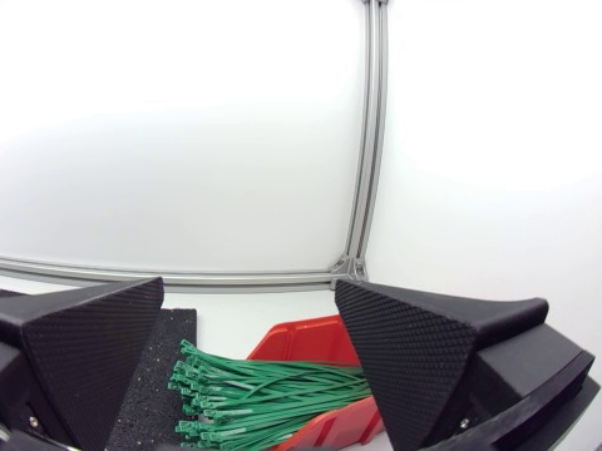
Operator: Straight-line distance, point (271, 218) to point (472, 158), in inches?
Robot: Somewhere around 17 in.
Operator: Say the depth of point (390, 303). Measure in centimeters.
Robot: Estimated at 7 cm.
